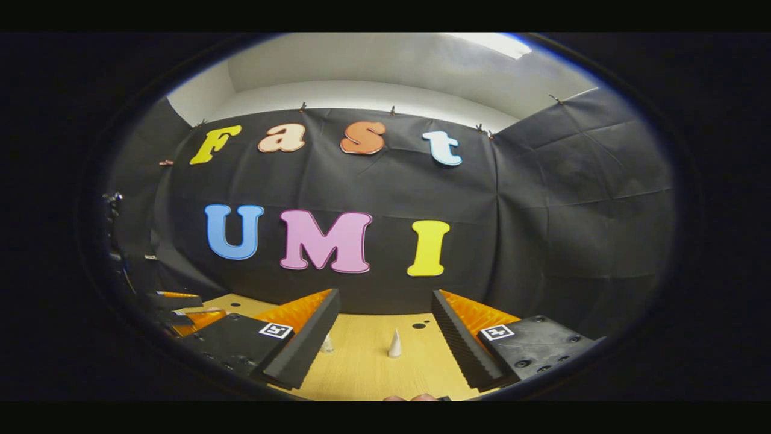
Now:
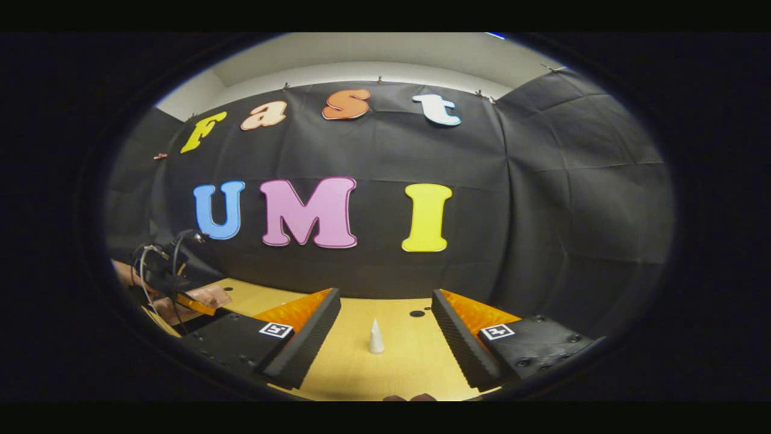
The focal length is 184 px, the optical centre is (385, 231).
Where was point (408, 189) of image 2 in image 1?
[415, 225]
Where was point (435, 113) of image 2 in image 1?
[440, 152]
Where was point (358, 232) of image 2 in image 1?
[371, 260]
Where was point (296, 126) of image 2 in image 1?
[315, 156]
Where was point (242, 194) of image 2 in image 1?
[260, 219]
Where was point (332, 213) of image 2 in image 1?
[350, 243]
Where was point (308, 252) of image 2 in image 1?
[324, 275]
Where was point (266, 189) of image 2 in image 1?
[287, 218]
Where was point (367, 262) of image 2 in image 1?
[377, 284]
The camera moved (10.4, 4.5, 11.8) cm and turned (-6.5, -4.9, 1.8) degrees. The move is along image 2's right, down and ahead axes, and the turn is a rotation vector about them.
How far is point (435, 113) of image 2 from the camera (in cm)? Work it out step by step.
Match in image 1: (440, 152)
Lens distortion: too large to triangulate
Depth by eye ≈ 57.8 cm
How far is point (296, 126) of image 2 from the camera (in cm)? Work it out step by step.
Match in image 1: (315, 156)
Lens distortion: too large to triangulate
Depth by eye ≈ 54.9 cm
